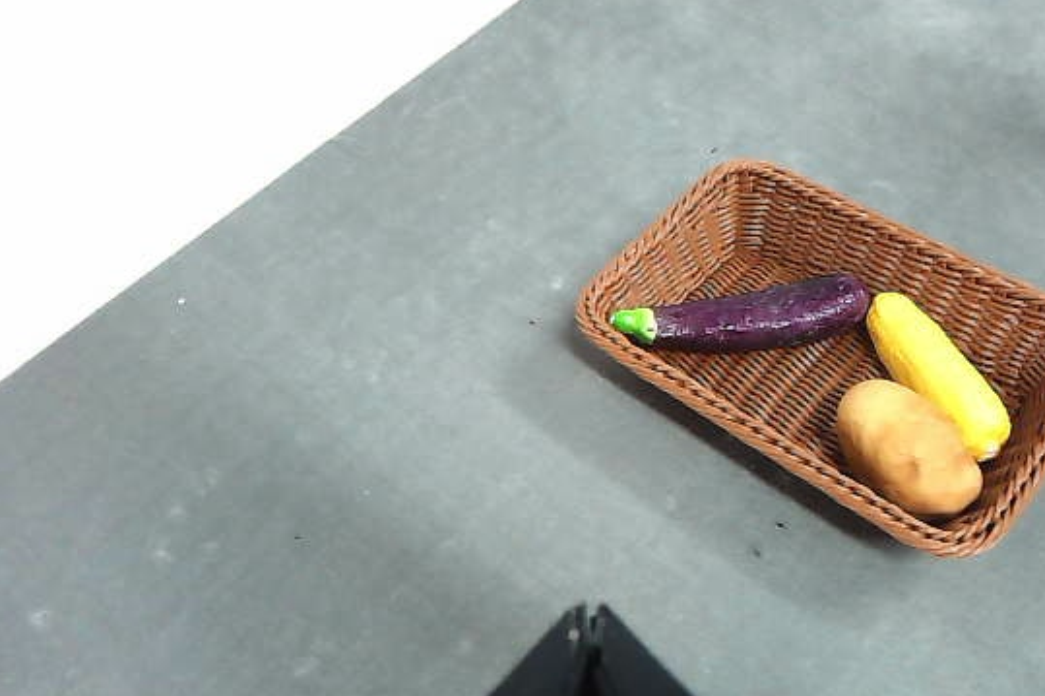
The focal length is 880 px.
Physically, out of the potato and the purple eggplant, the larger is the purple eggplant.
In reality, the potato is 0.06 m wide.
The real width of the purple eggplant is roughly 0.04 m.
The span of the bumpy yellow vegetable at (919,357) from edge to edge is 0.04 m.
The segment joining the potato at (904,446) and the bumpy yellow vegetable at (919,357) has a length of 0.08 m.
